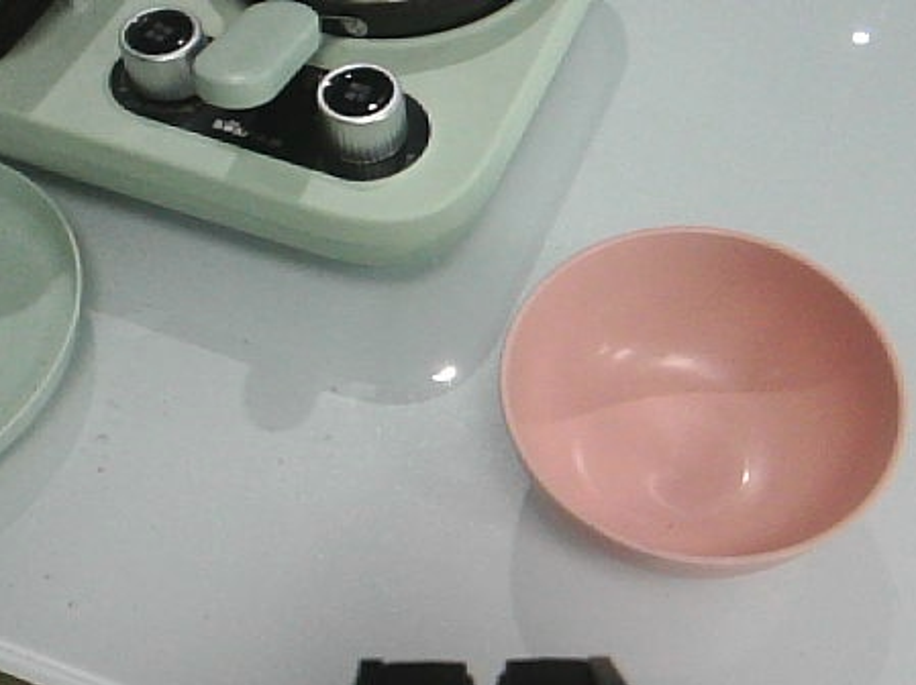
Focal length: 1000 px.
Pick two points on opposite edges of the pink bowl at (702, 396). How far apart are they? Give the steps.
Real span ≈ 13.1 cm
Opposite edges: (507, 341), (897, 452)
Span in pixels = sqrt((897 - 507)^2 + (452 - 341)^2) = 405 px
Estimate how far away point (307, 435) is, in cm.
40.0
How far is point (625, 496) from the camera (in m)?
0.373
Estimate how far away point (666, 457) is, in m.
0.380
